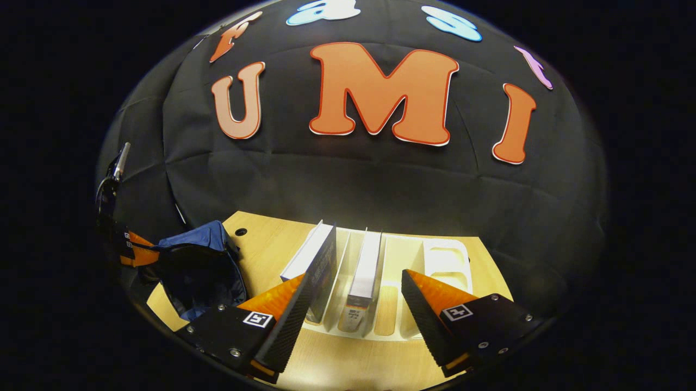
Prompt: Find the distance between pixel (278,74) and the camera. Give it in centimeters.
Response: I'd estimate 32.7 centimeters.

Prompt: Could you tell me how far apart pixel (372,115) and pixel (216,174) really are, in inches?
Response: I get 26.7 inches.

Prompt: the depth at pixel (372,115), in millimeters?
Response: Pixel (372,115) sits about 368 millimeters away.

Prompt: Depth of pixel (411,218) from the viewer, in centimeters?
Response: Roughly 58.1 centimeters.

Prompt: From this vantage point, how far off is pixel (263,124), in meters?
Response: It's roughly 0.431 meters from the lens.

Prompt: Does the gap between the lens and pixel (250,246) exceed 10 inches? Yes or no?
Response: yes

